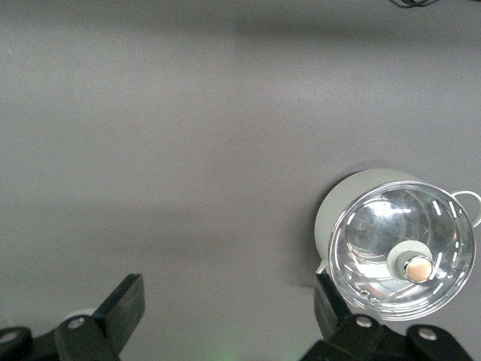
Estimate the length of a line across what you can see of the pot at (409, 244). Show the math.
True size ~ 23.5 cm
Edges: (374, 312), (413, 176)
Apparent size = sqrt((413 - 374)**2 + (312 - 176)**2) = 141 px
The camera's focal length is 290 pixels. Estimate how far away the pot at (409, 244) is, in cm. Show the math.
Depth = focal length * true size / apparent size = 290 * 23.5 / 141 = 48.3 cm
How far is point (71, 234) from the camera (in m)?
0.637
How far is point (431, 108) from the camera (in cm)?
55.9
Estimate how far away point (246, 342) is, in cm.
66.8
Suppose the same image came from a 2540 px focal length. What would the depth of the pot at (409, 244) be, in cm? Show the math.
Depth = focal length * true size / apparent size = 2540 * 23.5 / 141 = 423.3 cm
